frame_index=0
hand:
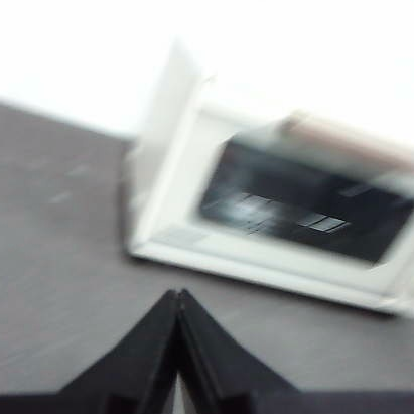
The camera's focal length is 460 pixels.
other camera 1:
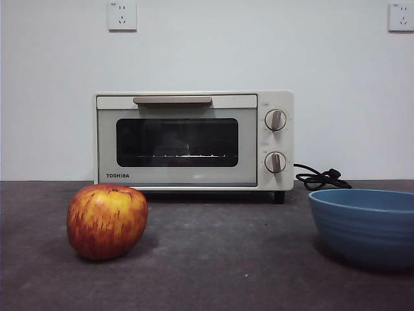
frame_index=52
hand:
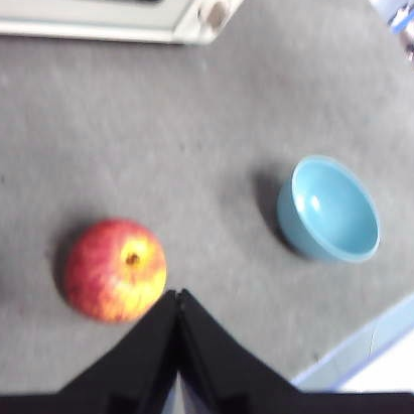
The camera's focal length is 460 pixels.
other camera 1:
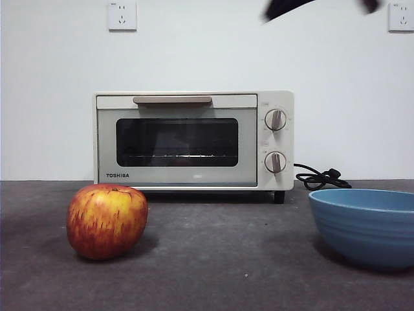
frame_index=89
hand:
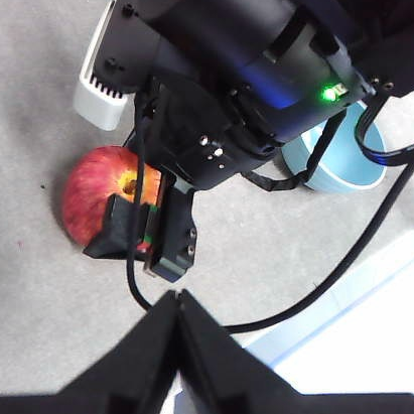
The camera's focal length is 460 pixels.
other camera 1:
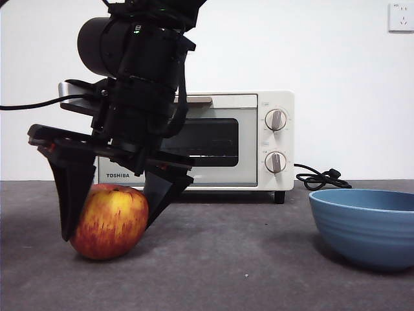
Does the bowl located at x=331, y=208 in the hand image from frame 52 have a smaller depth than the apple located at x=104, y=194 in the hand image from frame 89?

no

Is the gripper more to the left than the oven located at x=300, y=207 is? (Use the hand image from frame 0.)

yes

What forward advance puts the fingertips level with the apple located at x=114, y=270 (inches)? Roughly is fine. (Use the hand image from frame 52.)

approx. 8 inches

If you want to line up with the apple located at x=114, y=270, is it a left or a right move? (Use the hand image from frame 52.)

left

